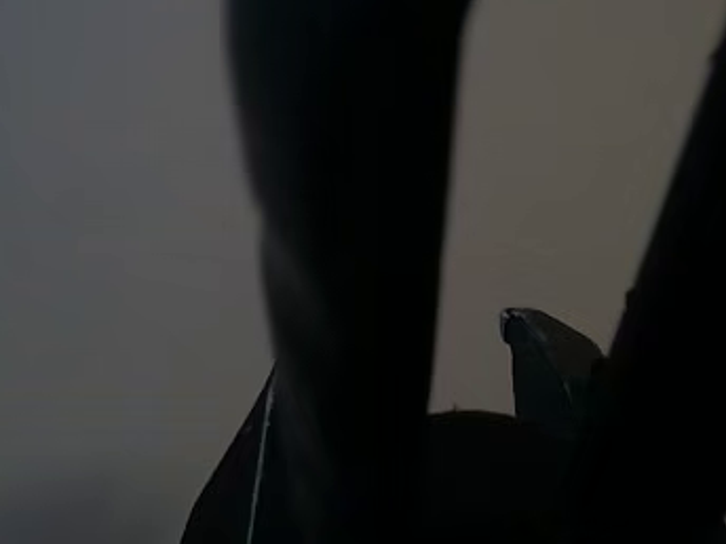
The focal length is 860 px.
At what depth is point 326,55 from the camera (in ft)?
0.273

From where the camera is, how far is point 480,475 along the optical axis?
0.246 ft

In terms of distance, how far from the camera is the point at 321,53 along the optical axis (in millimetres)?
84

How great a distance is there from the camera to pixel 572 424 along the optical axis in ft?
0.271

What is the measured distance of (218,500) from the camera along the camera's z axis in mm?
77
